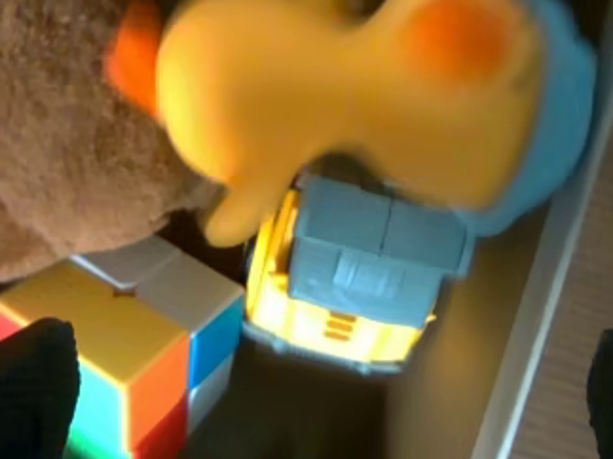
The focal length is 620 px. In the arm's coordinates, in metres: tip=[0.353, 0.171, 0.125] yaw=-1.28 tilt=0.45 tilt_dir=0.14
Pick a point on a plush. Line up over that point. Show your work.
Plush: at (40, 175)
Spot straight below the gripper: (307, 292)
Gap right in the image ≈ -0.064 m
Gap up in the image ≈ 0.030 m
Image right, in the arm's axes = (cos(yaw), sin(yaw)) = (cos(-1.28), sin(-1.28)) = (0.287, -0.958)
Image up, in the arm's axes = (-sin(yaw), cos(yaw)) = (0.958, 0.287)
Move = gap right × image right + gap up × image up = -0.064 × (0.287, -0.958) + 0.030 × (0.958, 0.287) = (0.010, 0.070) m
New position = tip + move = (0.353, 0.171) + (0.010, 0.070) = (0.363, 0.241) m
Distance to move = √(0.010² + 0.070²) = 0.071 m
Lined up before the move (within 0.02 m)? 0.071 ≥ 0.02, so no
